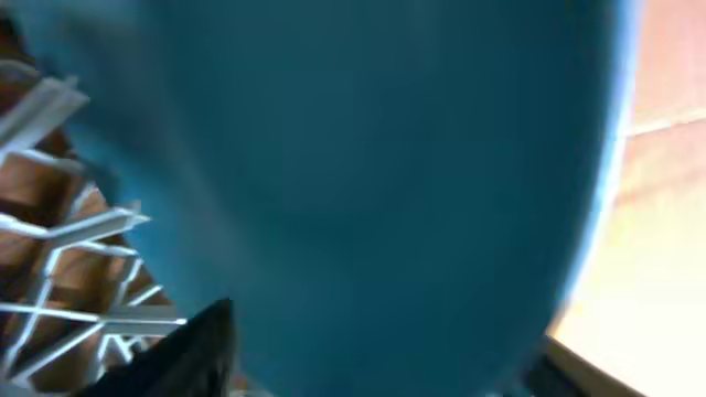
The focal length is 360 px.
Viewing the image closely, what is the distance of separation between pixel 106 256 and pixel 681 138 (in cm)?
41.4

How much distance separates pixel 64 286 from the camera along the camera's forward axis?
0.185 m

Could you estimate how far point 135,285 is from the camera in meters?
0.212

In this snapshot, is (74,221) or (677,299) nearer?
(74,221)

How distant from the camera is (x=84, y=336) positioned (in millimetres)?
187

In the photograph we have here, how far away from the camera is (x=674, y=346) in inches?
13.64

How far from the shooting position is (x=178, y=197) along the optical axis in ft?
0.513

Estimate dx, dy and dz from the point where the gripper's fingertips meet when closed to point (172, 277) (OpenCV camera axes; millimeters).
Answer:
(-76, 0, 59)

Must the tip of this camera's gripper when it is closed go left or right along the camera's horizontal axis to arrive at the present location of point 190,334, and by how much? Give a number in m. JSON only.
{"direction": "left", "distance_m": 0.032}

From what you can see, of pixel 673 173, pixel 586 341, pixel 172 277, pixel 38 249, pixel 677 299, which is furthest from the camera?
pixel 586 341

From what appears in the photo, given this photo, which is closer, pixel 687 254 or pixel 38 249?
pixel 38 249

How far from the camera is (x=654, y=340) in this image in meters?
0.350

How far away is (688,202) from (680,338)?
144 mm

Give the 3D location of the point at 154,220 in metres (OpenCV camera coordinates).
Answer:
(-0.086, 0.010, 0.157)

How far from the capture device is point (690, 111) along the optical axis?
0.269 metres

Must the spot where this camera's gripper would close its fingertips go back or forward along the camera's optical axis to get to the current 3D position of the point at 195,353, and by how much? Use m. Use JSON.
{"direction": "back", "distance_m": 0.024}

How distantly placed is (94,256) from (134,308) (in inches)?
1.48

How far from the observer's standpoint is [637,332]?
1.156 feet

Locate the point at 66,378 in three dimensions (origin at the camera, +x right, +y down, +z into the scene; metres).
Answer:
(-0.144, 0.092, 0.180)

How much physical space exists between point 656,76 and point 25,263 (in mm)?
420

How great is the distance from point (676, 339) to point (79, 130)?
0.500m

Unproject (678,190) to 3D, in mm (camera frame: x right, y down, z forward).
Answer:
(272, -6, 293)

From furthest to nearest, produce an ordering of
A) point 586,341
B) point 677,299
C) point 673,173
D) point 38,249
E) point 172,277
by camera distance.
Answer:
point 586,341, point 677,299, point 673,173, point 38,249, point 172,277

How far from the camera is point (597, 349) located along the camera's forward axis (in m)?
0.373

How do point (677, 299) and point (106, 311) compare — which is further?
point (677, 299)

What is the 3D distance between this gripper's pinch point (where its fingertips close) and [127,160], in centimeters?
12.6

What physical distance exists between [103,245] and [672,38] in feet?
1.315
